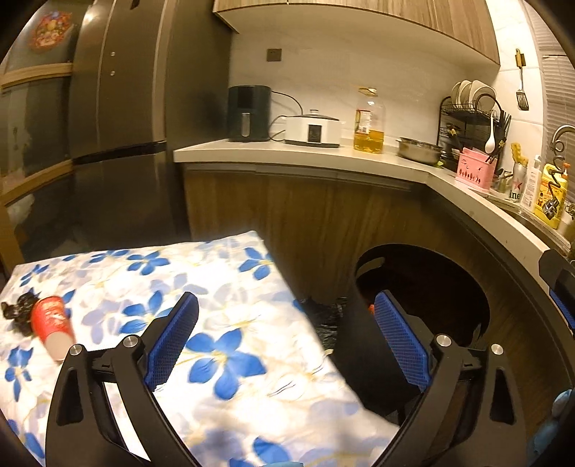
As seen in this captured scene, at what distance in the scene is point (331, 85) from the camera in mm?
1038

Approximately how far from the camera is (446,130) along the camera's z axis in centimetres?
98.5

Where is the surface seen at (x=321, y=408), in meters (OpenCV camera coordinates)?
(0.037, 0.186, 0.181)

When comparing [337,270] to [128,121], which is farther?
[337,270]

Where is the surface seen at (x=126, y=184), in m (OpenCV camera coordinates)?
(-0.662, -0.210, 0.731)

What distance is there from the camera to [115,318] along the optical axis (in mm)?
239

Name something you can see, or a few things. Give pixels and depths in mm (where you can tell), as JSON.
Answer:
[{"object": "blue-flowered cloth", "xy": [151, 287], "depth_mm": 315}, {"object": "crumpled black scrap", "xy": [18, 310]}, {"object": "red paper cup", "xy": [52, 327]}, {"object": "black round bin", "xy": [424, 287], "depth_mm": 351}]

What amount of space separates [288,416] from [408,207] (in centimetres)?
80.4

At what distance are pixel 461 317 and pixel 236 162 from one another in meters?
0.80

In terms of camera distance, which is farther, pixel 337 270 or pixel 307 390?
pixel 337 270

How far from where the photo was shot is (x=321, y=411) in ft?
0.59

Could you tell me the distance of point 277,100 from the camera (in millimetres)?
1109

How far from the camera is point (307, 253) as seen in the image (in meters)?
0.91

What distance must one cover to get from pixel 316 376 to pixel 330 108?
1.26 m

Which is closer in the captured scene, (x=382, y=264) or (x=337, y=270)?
(x=382, y=264)

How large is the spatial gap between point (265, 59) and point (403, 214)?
1.14 metres

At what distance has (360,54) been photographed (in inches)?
35.95

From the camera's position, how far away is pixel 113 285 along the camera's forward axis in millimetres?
296
